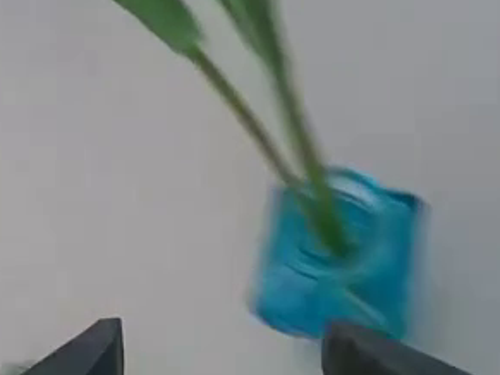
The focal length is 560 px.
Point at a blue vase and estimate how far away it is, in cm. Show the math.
Pixel: (313, 291)
Opposite edges: (266, 245), (413, 265)
Size in pixels = √((413 - 266)² + (265 - 245)²) = 148 px
Actual size ≈ 6.2 cm
Distance from the camera = focal length × actual size / size in pixels = 560 × 6.2 / 148 = 23.5 cm
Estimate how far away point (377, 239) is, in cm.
22.7
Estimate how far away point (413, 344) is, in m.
0.305
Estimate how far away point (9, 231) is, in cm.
42.2
